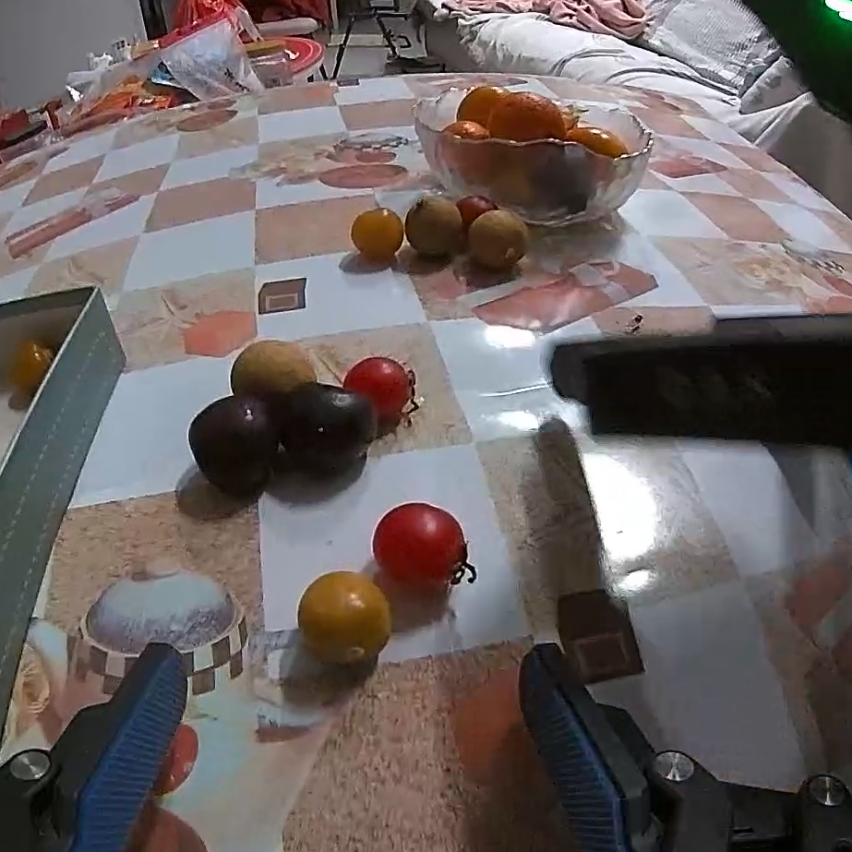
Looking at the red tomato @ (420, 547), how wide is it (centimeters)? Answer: Maybe 2.2 centimeters.
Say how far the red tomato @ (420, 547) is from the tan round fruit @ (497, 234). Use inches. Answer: Around 6.0 inches, point to point.
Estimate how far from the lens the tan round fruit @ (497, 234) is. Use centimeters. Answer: It's roughly 21.3 centimeters from the lens.
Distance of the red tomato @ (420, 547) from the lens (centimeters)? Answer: Estimated at 13.2 centimeters.
